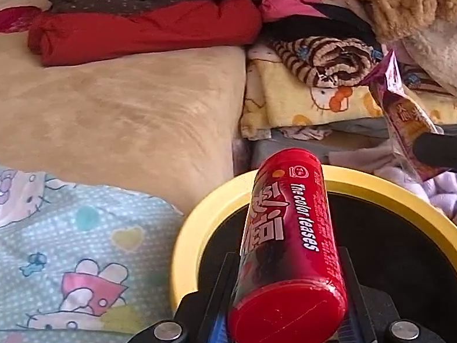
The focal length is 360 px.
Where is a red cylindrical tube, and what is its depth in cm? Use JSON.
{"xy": [289, 296], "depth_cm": 8.3}
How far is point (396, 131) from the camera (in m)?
0.213
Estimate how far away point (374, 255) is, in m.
0.377
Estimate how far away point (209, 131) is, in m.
0.508
